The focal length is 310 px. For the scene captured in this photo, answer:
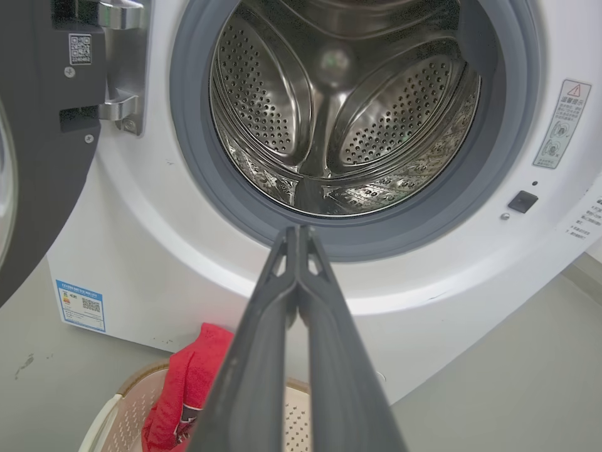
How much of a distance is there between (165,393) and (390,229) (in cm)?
35.2

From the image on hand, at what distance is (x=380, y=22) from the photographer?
1.802ft

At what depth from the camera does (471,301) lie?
394 mm

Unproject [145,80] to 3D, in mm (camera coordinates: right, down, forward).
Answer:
(-144, -134, 279)

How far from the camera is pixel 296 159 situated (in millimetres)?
726

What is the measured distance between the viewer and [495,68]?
274 mm

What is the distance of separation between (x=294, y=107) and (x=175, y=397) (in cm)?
55.6

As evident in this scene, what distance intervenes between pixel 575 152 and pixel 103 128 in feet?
1.53

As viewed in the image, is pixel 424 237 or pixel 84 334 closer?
pixel 424 237

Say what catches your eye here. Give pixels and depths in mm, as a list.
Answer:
- clothes [186, 390]: 405 mm
- basket [120, 414]: 362 mm

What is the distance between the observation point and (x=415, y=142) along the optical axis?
2.242 feet

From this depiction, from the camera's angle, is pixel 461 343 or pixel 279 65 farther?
pixel 279 65

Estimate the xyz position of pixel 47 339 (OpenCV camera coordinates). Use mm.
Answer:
(-419, 188, 504)

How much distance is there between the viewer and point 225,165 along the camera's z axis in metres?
0.38

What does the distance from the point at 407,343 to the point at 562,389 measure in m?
0.69

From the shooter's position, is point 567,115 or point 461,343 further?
point 461,343

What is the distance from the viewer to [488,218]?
1.125 ft

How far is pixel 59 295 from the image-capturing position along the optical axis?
0.46 meters
